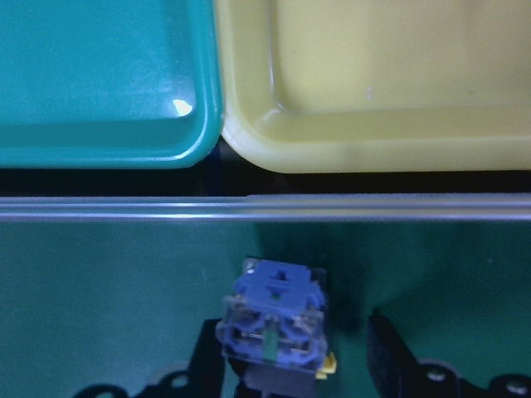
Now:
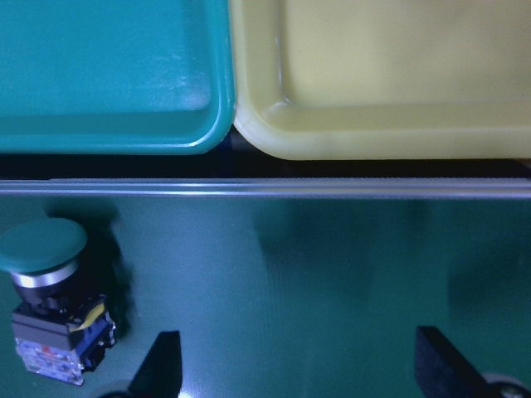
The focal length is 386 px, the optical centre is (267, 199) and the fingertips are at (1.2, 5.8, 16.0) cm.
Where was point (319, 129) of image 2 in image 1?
[316, 139]
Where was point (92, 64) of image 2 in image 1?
[64, 68]
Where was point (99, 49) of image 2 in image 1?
[71, 51]
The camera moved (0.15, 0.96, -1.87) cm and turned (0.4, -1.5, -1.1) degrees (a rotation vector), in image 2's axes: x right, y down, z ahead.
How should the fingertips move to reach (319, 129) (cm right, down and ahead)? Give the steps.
Same point in image 1: (316, 139)
Lens distortion: small
Without the rotation = (316, 139) rotated by (-0.4, 1.5, 1.1) degrees = (327, 143)
Disparity in y = 143 - 129 = 14 px
Pixels from centre = 143 - 199 = -56 px
Depth = (focal length * move down - pixels from centre * move ahead) / disparity = (386 * 0.96 - (-56) * (-1.87)) / 14 = (370.56 - 104.72) / 14 = 265.84 / 14 = 19.0 cm
Right of the camera = (x - centre x) * depth / focal length = (319 - 267) * 19.0 / 386 = 2.6 cm
Down from the camera = (y - centre y) * depth / focal length = (129 - 199) * 19.0 / 386 = -3.4 cm
Offset = (right, down, depth) - fingertips = (2.6, -3.4, 19.0) - (1.2, 5.8, 16.0) = (1.4, -9.2, 3.0) cm
Between the fingers? no
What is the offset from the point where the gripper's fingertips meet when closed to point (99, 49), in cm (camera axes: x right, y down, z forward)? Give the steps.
Same point in image 1: (71, 51)
Lens distortion: small
Without the rotation = (71, 51) rotated by (-0.4, 1.5, 1.1) degrees = (87, 52)
Disparity in x = 87 - 99 = -12 px
Pixels from centre = 87 - 267 = -180 px
Depth = (focal length * move right - pixels from centre * move ahead) / disparity = (386 * 0.15 - (-180) * (-1.87)) / (-12) = (57.9 - 336.6) / (-12) = -278.7 / (-12) = 23.2 cm
Right of the camera = (x - centre x) * depth / focal length = (99 - 267) * 23.2 / 386 = -10.1 cm
Down from the camera = (y - centre y) * depth / focal length = (49 - 199) * 23.2 / 386 = -9.0 cm
Offset = (right, down, depth) - fingertips = (-10.1, -9.0, 23.2) - (1.2, 5.8, 16.0) = (-11.3, -14.8, 7.2) cm
Between the fingers? no
